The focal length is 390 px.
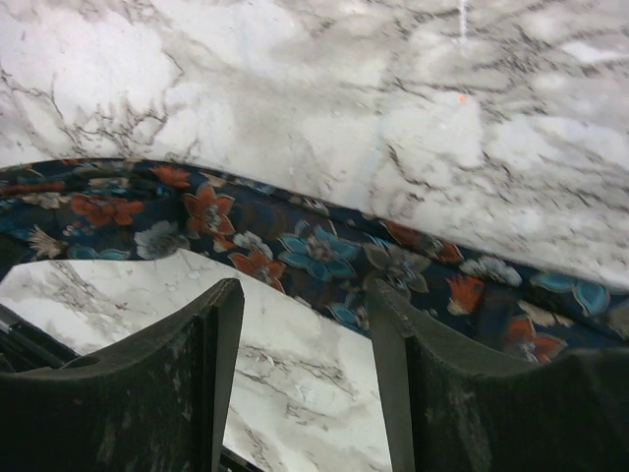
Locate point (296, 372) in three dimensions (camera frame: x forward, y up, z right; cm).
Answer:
(23.6, -8.2, -1.3)

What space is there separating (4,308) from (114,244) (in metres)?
0.268

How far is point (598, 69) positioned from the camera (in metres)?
0.135

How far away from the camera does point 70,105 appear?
24.4cm

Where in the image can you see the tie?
[314,251]

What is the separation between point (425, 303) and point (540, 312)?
0.148 feet

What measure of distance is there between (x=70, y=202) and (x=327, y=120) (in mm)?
126

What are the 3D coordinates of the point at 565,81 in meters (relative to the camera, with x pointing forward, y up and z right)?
(0.140, 0.058, 0.091)

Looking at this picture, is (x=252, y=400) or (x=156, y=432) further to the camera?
(x=252, y=400)

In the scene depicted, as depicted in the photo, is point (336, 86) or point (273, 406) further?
point (273, 406)

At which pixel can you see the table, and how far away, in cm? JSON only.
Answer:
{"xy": [295, 393], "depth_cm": 24.2}

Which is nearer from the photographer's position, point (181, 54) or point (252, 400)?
point (181, 54)

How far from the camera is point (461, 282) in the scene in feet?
0.534

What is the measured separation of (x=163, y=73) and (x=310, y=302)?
0.147 metres

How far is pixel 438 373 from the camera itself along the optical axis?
0.201 ft

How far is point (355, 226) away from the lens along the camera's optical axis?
0.182 metres

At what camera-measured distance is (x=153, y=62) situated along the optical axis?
0.209m

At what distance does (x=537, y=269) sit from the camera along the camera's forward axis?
0.157m

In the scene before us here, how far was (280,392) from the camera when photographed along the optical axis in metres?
0.247
